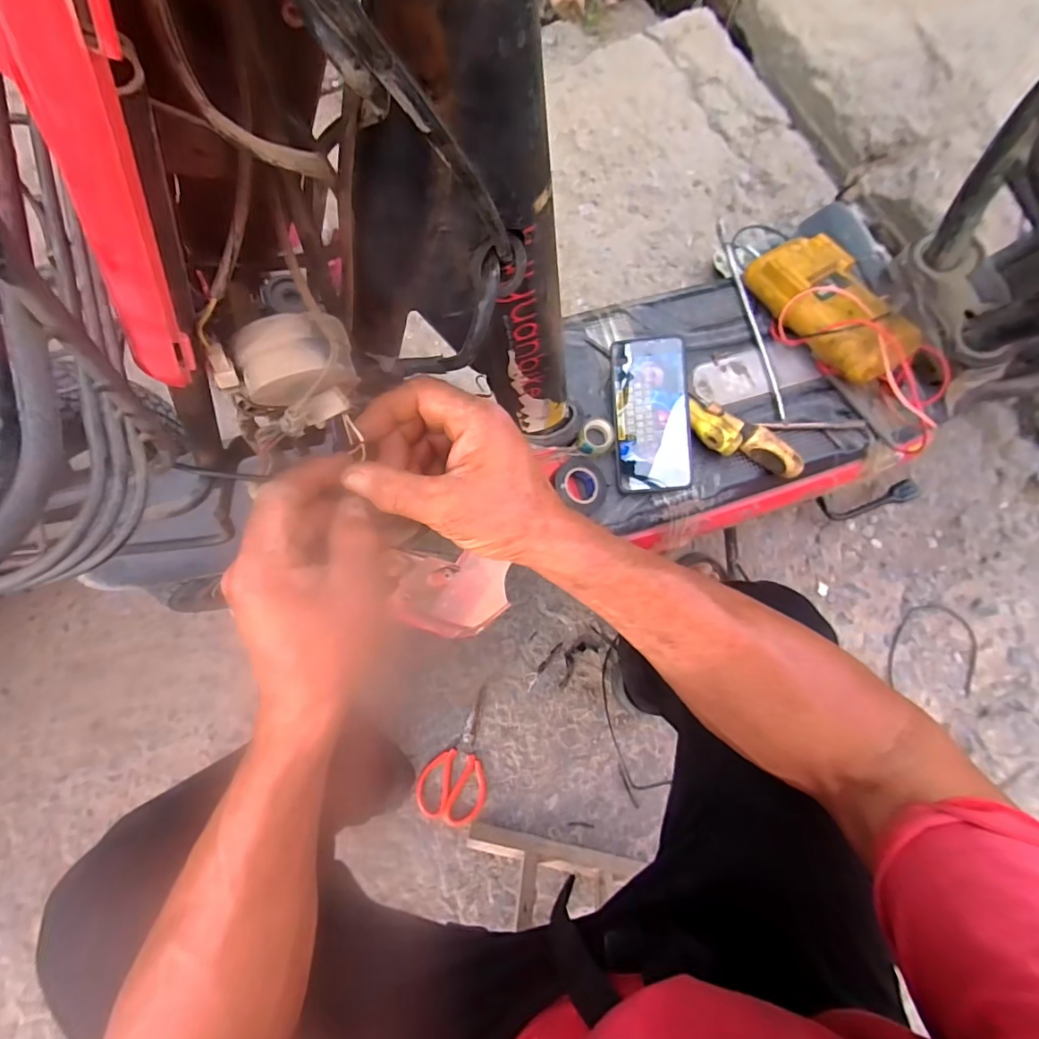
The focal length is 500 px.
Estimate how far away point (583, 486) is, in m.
0.513
